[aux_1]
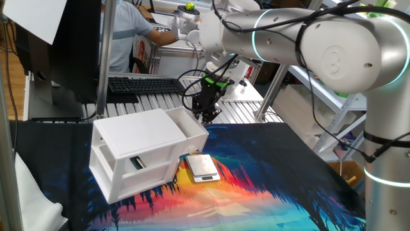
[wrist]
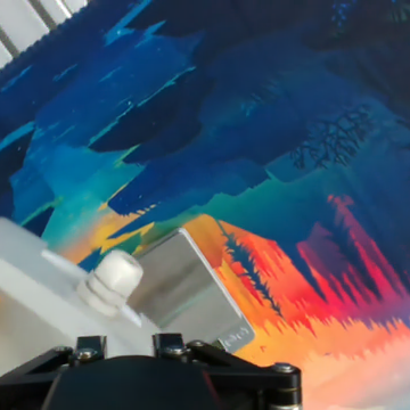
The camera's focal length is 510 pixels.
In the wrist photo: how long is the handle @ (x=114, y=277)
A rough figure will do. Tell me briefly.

close to 36 mm

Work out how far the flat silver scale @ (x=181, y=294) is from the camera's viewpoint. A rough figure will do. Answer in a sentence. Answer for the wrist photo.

The depth is 432 mm.

